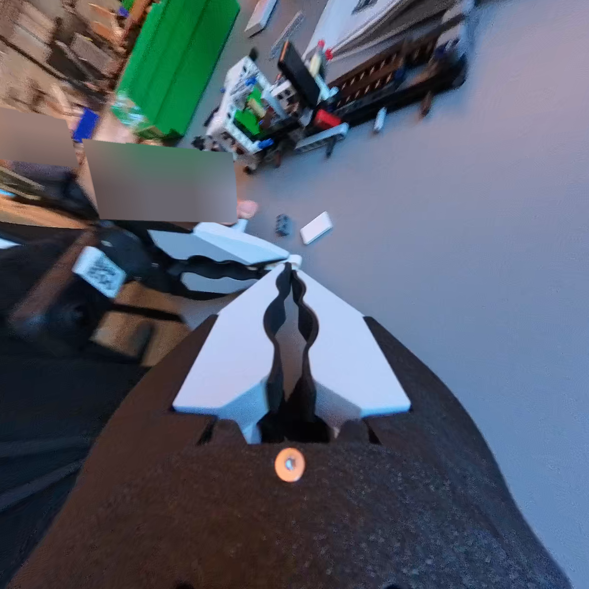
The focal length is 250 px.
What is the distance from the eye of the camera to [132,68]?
0.543m

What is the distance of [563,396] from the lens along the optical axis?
0.095m

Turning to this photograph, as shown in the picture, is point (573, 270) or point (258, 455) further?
point (573, 270)

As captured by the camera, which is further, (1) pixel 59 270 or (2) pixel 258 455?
(1) pixel 59 270

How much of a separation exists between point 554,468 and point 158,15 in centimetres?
90.0

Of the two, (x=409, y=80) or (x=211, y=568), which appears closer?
(x=211, y=568)

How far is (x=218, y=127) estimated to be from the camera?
0.220 metres

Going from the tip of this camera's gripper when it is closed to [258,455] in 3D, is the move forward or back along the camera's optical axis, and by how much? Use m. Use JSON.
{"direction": "back", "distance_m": 0.101}

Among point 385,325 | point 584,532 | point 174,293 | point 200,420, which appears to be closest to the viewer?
point 200,420

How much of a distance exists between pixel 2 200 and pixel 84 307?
5.680 m

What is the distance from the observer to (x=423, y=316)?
0.438 ft

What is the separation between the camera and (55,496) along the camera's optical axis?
0.232 metres

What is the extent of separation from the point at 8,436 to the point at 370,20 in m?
0.498

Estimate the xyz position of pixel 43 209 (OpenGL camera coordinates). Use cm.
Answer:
(-336.8, 114.3, -331.9)

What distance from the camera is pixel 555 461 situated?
0.303ft

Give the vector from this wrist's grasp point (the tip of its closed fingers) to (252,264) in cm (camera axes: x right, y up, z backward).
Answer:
(-2.8, 0.5, -1.7)

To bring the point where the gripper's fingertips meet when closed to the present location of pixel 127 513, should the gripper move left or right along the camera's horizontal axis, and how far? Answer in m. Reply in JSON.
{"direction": "left", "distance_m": 0.028}

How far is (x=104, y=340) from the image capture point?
1.936 m

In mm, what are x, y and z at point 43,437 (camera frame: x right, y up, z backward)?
(-262, -149, -258)

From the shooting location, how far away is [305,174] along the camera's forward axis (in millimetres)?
226

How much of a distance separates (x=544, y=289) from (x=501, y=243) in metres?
0.027

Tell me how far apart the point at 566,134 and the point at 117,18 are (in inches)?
206.87

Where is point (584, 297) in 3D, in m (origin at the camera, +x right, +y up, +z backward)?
(0.115, -0.001, -0.098)

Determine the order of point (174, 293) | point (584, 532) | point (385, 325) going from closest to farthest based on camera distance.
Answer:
point (584, 532) → point (385, 325) → point (174, 293)

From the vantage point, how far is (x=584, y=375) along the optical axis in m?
0.093

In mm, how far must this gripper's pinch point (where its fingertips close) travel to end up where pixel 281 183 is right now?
134

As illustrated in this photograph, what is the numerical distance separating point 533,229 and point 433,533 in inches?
5.24
